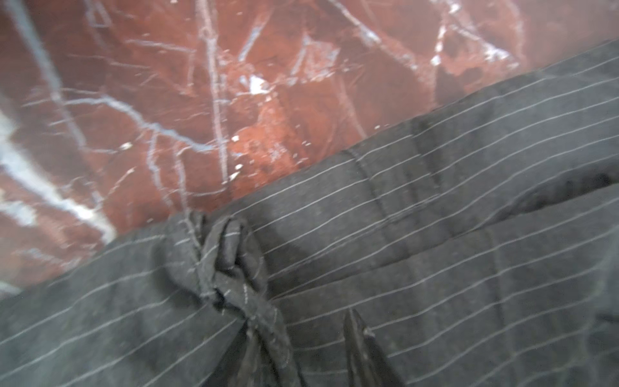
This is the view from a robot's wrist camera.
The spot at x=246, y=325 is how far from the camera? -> ~0.08 metres
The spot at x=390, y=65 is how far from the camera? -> ~0.14 metres
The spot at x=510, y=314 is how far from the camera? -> ~0.11 metres
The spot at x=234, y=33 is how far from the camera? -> ~0.13 metres
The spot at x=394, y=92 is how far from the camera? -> ~0.14 metres
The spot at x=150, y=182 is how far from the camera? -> ~0.12 metres
